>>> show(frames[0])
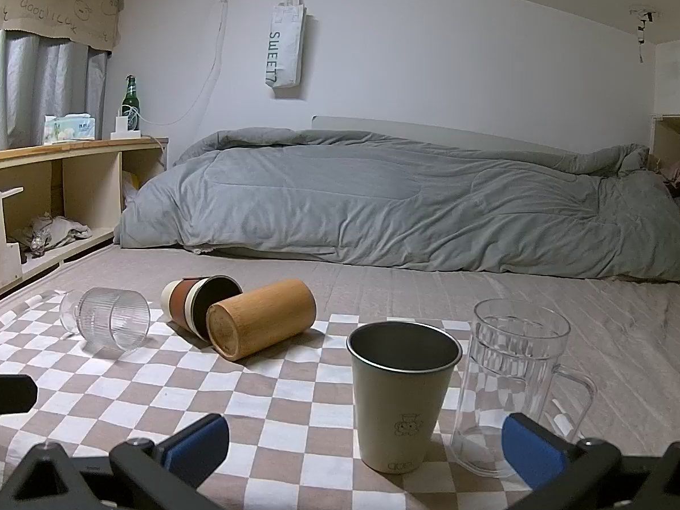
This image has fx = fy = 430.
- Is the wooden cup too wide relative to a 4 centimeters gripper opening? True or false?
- true
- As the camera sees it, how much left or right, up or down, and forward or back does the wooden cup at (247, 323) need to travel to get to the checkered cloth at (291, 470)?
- right: 7.0 centimeters, down: 10.9 centimeters, back: 13.2 centimeters
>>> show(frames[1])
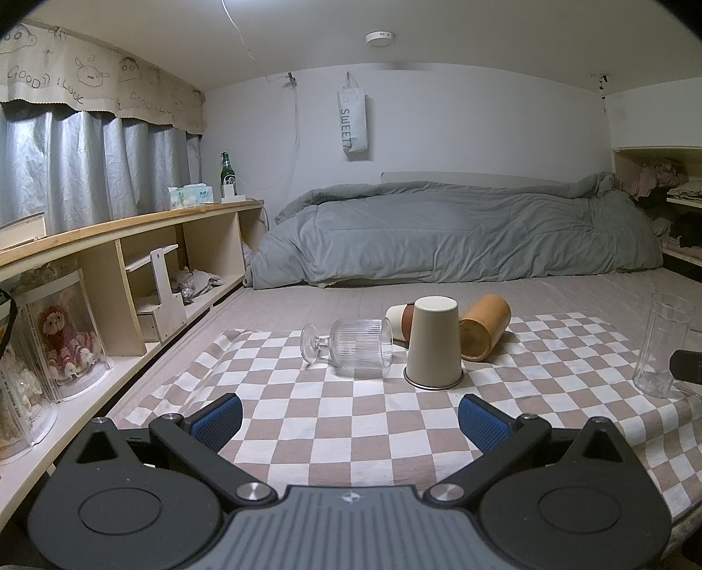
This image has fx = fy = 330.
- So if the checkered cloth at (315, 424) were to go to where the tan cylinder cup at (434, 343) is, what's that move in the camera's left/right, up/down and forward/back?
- right: 14.2 centimeters, up: 8.9 centimeters, forward: 3.7 centimeters
